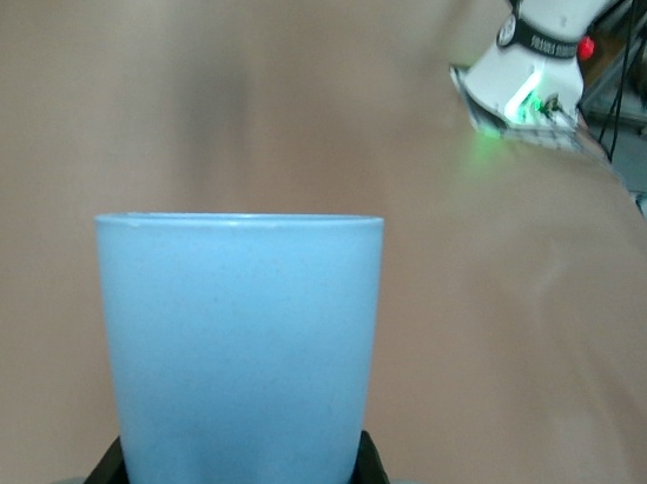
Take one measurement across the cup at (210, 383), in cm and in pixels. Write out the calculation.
Actual size ≈ 7.2 cm
Opposite edges: (113, 383), (367, 383)
Size in the image = 367 − 113 = 254 px
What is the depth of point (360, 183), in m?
0.620
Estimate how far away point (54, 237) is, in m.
0.469
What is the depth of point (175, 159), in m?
0.570
